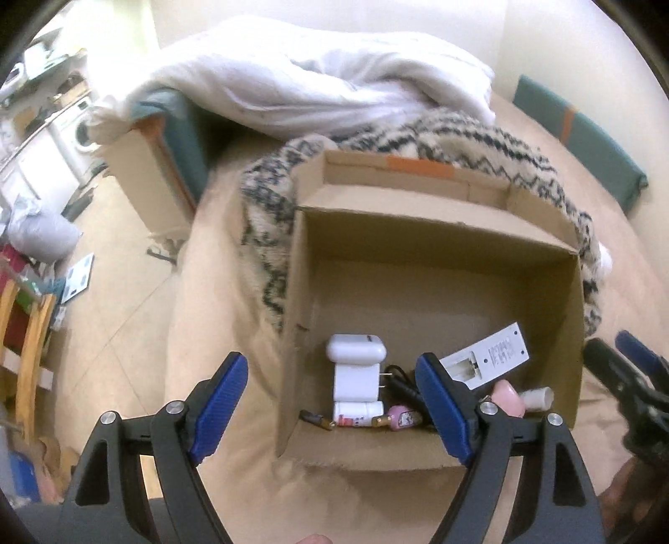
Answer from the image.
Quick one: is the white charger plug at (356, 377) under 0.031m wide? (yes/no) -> no
